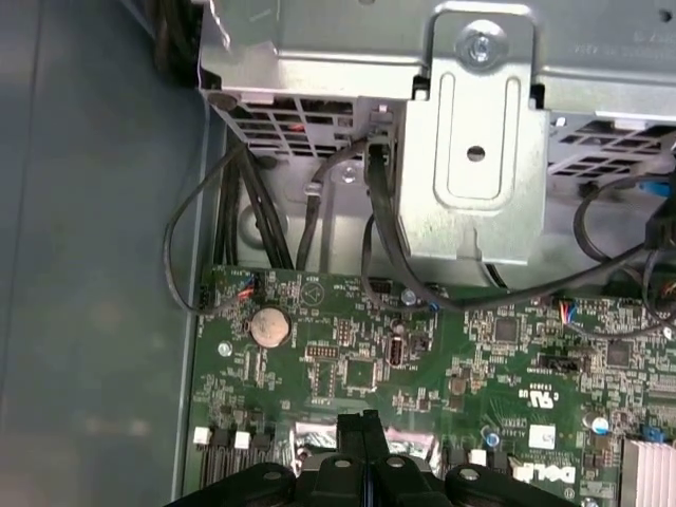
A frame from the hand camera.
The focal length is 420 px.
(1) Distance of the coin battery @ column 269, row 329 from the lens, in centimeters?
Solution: 21.6 cm
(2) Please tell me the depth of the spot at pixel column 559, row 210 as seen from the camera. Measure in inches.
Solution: 9.1 in
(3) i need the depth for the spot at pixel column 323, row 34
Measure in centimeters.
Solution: 14.3 cm
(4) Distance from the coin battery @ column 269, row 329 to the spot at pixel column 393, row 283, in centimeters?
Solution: 6.8 cm
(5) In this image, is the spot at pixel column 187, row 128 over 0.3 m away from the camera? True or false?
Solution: false
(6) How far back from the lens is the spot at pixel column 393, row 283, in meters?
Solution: 0.220 m
